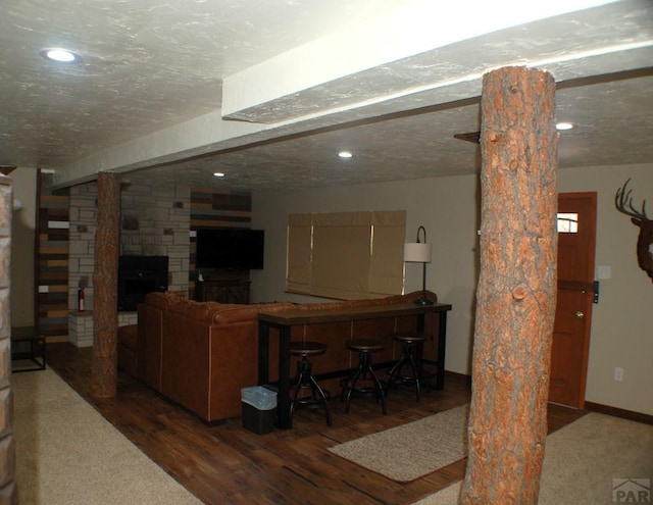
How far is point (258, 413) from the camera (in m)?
4.180
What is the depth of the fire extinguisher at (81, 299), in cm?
739.3
